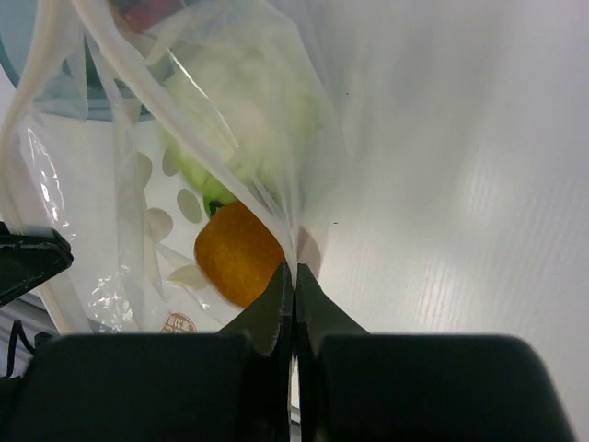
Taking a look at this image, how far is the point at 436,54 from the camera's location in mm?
269

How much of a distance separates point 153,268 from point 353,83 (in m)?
0.282

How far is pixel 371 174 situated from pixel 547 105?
0.132 m

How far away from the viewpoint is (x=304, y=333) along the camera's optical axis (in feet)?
0.258

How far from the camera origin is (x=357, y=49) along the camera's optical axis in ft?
0.951

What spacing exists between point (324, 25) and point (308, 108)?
0.067m

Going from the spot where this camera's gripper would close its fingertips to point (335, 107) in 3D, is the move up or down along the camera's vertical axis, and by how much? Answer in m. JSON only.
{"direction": "up", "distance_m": 0.119}

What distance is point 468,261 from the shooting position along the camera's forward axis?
28.8 cm

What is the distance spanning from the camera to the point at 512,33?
0.249m

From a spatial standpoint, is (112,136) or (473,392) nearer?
(473,392)

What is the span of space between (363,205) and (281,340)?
0.811ft

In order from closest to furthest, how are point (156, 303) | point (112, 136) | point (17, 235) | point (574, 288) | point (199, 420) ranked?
point (199, 420) < point (17, 235) < point (574, 288) < point (112, 136) < point (156, 303)

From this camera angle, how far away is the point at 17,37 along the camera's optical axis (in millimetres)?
334

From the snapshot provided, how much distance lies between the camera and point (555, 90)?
0.246 m

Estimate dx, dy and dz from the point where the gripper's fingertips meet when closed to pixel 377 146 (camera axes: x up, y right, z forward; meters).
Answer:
(0.084, 0.068, 0.149)

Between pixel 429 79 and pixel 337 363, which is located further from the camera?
pixel 429 79

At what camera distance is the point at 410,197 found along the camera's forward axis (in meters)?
0.295

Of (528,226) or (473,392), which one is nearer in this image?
(473,392)

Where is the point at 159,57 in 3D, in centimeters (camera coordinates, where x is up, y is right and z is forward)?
(14.3, -11.8, 30.5)

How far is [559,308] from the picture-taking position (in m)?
0.270

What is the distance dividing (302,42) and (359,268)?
200mm

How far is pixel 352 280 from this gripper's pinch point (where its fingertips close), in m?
0.189

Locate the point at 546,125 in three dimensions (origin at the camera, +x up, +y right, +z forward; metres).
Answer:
(0.070, 0.175, 0.252)

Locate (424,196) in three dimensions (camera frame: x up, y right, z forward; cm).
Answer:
(2.3, 10.2, 29.1)

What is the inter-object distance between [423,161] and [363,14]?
0.413 feet

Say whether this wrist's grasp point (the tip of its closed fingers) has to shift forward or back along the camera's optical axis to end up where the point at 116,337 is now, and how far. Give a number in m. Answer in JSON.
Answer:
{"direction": "back", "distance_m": 0.116}

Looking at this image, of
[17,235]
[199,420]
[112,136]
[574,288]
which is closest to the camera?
[199,420]
